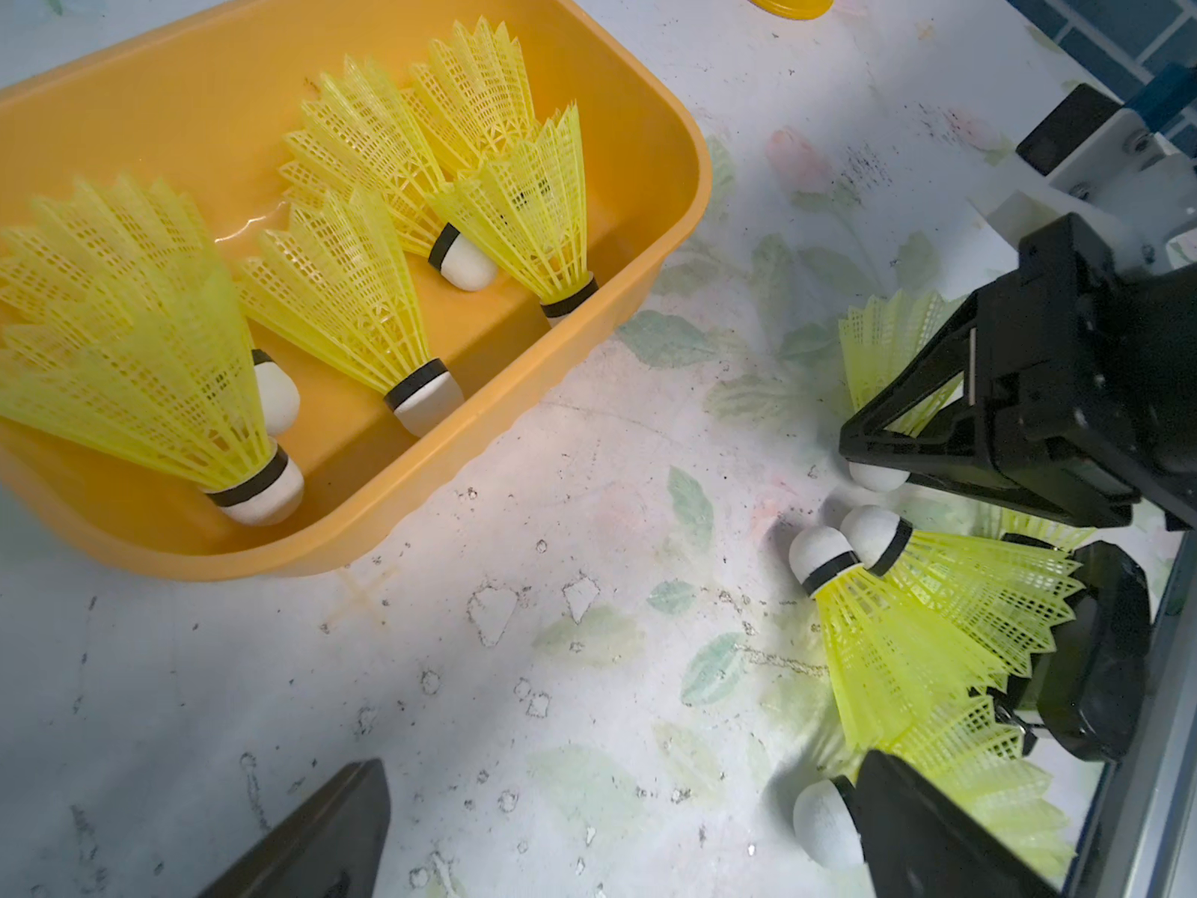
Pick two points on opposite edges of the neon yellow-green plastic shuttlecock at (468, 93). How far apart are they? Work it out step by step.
Real size ≈ 5.1 cm
Edges: (418, 119), (523, 66)
Size in the image = sqrt((523 - 418)^2 + (119 - 66)^2) = 118 px
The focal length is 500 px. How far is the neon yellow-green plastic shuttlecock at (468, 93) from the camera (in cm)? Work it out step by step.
Distance = focal length * real size / size in the image = 500 * 5.1 / 118 = 21.6 cm
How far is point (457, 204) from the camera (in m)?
0.200
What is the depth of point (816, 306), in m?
0.275
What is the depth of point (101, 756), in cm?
16.0
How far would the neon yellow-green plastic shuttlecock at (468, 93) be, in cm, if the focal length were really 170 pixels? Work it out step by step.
Distance = focal length * real size / size in the image = 170 * 5.1 / 118 = 7.3 cm
